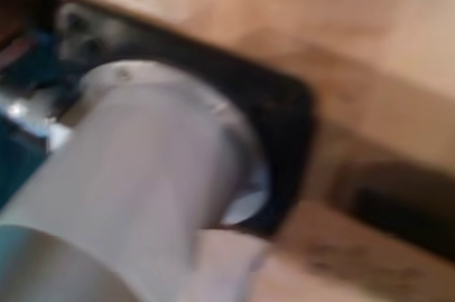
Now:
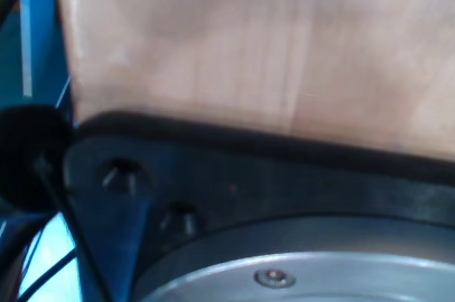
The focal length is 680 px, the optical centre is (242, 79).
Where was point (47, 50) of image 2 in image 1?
hidden
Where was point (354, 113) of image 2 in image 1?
[160, 6]
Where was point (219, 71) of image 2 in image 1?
out of view
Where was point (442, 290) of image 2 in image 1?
[187, 86]
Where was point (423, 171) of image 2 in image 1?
[185, 36]
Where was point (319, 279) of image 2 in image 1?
[144, 74]
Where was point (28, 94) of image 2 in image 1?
hidden
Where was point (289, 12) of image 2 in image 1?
out of view
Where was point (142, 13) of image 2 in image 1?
out of view
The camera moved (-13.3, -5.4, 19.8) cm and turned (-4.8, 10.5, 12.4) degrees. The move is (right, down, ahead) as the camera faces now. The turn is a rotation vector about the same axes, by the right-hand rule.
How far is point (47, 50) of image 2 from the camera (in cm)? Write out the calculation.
Match in image 1: hidden, so can't triangulate
Depth by eye ≈ 119.7 cm
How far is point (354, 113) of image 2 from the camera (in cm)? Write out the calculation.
Match in image 1: (160, 6)
Lens distortion: small
Corrected for the turn = (160, 6) rotated by (4.8, -10.5, -12.4) degrees = (7, -22)
Parallax in x = 7 - 354 = -347 px
Pixels from centre = 7 - 242 = -235 px
Depth = (focal length * move right - pixels from centre * move ahead) / parallax = (680 * (-13.3) - (-235) * 19.8) / (-347) = (-9044 - (-4653)) / (-347) = -4391 / (-347) = 12.7 cm
